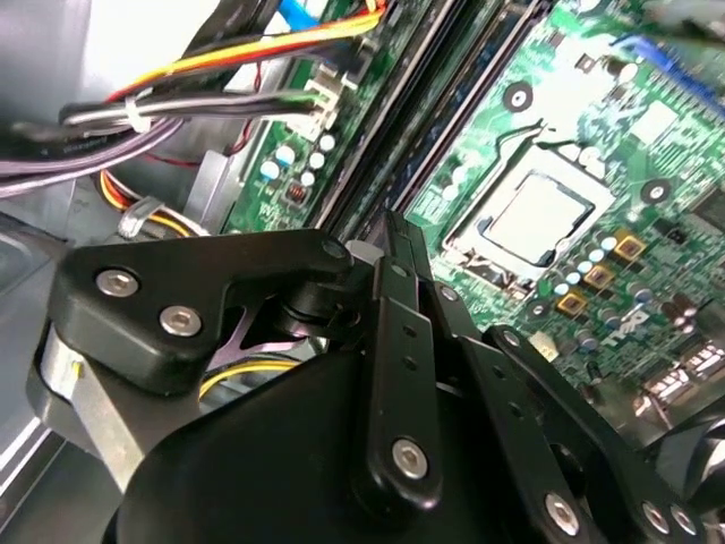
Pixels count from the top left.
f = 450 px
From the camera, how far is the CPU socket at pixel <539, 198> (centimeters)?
19.1 cm.
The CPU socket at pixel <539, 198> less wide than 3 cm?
No.
